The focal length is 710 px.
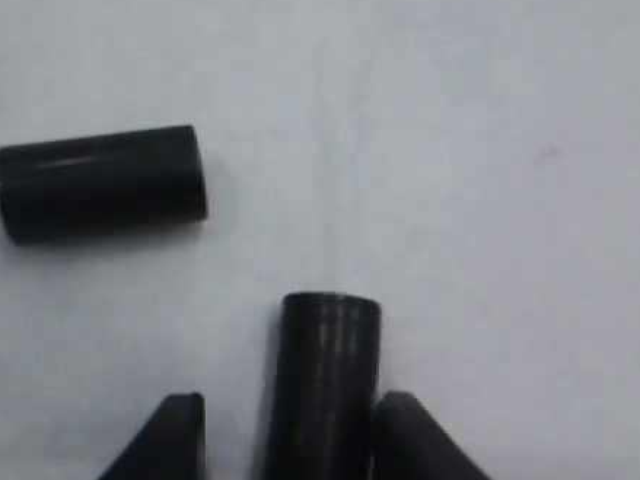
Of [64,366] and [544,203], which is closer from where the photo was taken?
[64,366]

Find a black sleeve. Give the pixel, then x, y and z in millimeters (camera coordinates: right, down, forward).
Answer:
[320, 396], at (0, 26, 120)

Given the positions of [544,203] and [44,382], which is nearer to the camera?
[44,382]

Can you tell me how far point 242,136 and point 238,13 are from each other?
0.085ft

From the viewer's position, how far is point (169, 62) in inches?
5.57

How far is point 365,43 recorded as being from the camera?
0.490 feet

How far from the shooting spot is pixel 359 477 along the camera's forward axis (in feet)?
0.40

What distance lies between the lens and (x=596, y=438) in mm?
145

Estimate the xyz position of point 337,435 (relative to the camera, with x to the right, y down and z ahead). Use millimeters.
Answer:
(3, 32, 120)

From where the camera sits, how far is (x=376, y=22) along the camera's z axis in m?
0.15

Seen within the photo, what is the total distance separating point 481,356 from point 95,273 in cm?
7.7

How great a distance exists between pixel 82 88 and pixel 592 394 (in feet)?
0.39

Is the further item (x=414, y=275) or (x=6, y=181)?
(x=414, y=275)

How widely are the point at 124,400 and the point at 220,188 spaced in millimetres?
44

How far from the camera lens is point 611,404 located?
0.481 ft

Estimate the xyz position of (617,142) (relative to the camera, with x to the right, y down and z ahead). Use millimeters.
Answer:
(63, -21, 156)

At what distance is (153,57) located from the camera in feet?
0.46

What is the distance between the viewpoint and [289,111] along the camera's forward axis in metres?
0.14
